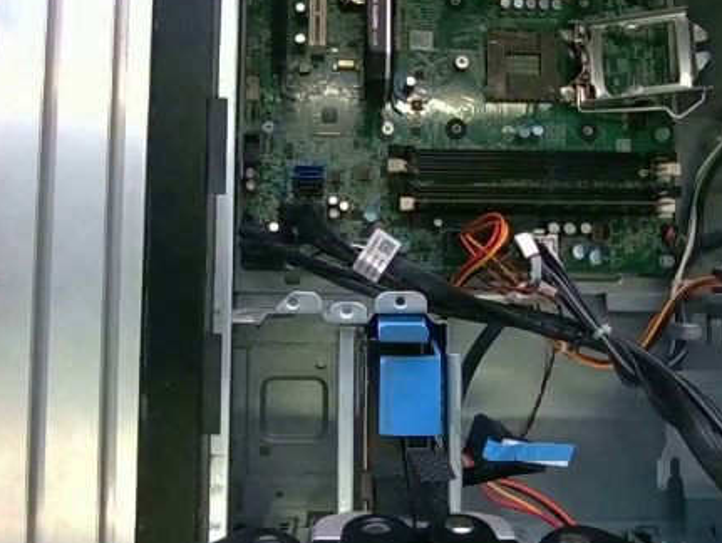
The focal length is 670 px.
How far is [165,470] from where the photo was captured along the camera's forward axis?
8.12 inches

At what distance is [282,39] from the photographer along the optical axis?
1.182ft

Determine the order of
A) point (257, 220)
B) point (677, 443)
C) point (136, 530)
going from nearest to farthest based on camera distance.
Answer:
1. point (136, 530)
2. point (677, 443)
3. point (257, 220)

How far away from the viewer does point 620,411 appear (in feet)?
1.263

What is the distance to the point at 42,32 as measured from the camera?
381 mm

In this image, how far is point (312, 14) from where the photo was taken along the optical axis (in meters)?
0.354

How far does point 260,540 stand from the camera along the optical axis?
11.0 cm

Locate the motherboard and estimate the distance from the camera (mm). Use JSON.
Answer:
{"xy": [501, 37], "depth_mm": 368}

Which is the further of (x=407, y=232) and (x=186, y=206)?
(x=407, y=232)

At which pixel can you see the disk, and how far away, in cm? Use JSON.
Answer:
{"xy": [404, 389], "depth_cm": 22.6}

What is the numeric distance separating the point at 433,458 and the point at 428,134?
198mm

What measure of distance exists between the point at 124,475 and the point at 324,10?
27.9cm

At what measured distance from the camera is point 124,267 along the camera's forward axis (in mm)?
380

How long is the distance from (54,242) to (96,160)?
0.053 meters

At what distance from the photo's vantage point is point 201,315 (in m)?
0.208

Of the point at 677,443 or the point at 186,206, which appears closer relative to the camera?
the point at 186,206

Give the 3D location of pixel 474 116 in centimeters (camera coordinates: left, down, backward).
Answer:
(-6.4, -8.7, -37.0)

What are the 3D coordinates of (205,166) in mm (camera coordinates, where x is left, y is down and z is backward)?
(49, -33, -209)

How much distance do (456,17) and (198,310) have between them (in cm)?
25.0

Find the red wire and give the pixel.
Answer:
(518, 498)
